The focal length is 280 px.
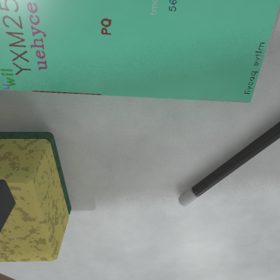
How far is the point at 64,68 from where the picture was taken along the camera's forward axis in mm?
114

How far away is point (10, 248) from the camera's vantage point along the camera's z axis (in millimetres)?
159

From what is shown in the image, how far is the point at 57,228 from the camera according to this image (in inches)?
6.54

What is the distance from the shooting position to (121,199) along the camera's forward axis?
7.61 inches

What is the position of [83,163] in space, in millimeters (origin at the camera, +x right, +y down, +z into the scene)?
(-35, 15, 175)

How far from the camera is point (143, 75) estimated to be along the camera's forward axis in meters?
0.115

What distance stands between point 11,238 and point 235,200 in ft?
0.468

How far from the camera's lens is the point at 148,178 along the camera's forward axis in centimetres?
18.1

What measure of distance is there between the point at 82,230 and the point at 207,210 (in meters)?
0.096

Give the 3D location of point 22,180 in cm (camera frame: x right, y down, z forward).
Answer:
(-5.4, 1.9, 13.0)

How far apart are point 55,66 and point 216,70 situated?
0.066m

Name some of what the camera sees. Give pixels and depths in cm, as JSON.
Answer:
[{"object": "pen", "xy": [279, 130], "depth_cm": 15.0}]

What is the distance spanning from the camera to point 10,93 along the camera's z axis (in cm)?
14.8

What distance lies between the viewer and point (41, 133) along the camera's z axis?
15.9 centimetres
